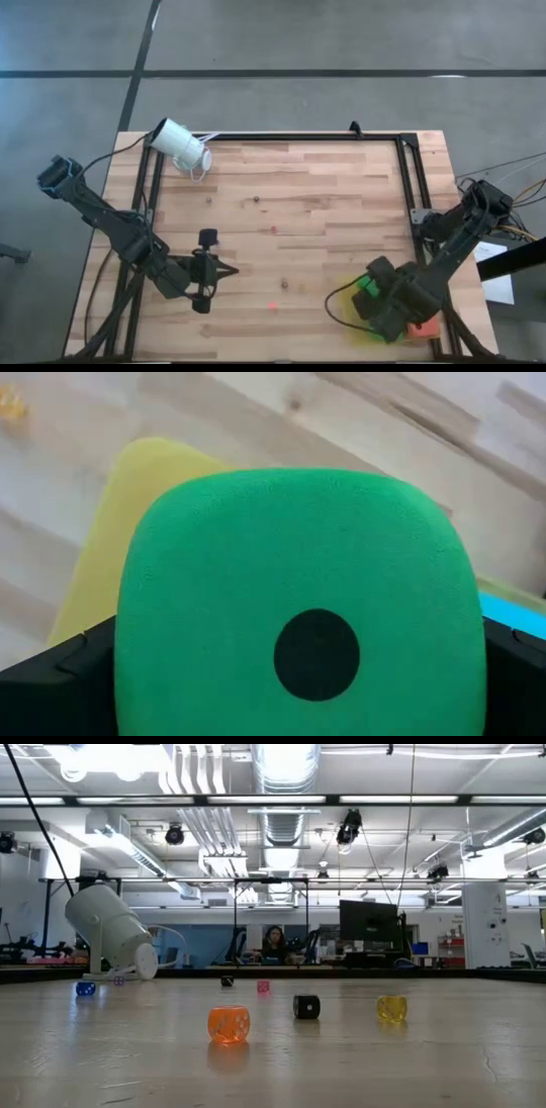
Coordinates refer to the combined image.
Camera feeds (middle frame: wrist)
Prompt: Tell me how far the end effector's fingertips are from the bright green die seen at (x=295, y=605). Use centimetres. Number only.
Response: 4.7

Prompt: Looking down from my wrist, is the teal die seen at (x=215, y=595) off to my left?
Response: yes

